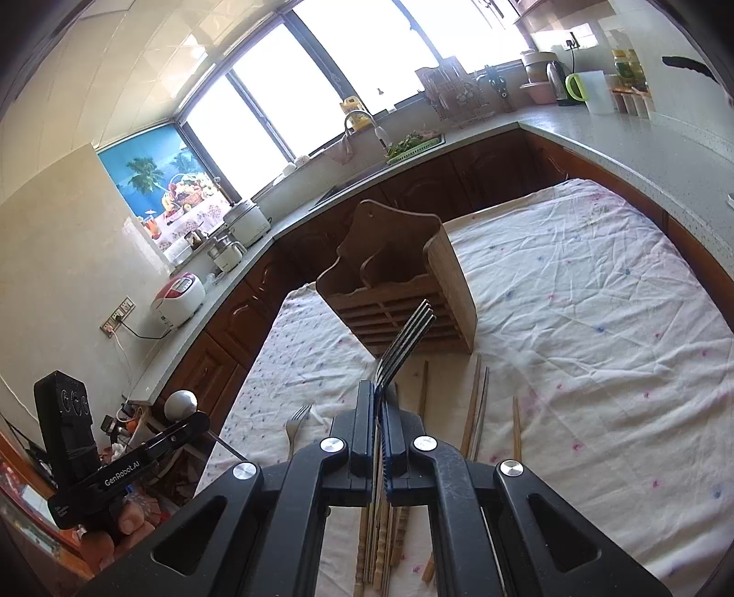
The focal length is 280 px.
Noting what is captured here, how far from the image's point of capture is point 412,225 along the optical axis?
28.9 cm

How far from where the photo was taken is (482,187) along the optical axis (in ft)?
3.666

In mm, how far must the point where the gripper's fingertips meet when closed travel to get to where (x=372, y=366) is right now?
252

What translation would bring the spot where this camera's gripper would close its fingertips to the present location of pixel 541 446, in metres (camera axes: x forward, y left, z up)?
(0.061, -0.141, -0.074)

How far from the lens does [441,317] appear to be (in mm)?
286

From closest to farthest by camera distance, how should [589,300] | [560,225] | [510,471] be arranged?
[510,471] < [589,300] < [560,225]

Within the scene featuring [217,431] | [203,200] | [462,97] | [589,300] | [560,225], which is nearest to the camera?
[589,300]

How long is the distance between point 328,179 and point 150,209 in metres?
1.330

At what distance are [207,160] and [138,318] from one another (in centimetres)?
156.9

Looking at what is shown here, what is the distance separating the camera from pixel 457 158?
105.5cm

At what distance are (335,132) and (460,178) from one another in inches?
45.04

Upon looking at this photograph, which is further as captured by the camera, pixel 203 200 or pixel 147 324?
pixel 203 200

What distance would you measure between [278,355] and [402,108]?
1.582 meters

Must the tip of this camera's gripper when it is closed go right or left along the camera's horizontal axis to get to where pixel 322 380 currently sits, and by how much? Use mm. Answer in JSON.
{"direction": "left", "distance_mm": 76}

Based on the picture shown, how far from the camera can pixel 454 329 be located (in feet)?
0.951

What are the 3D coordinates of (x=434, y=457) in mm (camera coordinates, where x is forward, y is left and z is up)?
(74, -18, -41)

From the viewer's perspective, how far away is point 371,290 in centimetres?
29.3

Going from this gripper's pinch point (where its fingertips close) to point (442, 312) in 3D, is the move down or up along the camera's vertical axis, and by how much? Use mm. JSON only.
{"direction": "up", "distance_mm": 40}

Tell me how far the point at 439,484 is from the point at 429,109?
5.857ft

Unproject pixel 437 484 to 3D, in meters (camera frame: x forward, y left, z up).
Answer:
(0.064, -0.017, -0.045)

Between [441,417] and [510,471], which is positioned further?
[441,417]

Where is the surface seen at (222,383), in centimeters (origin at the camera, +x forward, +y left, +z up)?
(108.0, 65.1, -29.3)

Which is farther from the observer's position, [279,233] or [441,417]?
[279,233]

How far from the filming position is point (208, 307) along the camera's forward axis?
1.162 metres

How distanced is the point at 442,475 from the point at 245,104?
2.499 m

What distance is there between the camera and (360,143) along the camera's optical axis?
1555mm

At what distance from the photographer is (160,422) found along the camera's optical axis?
87.2 centimetres
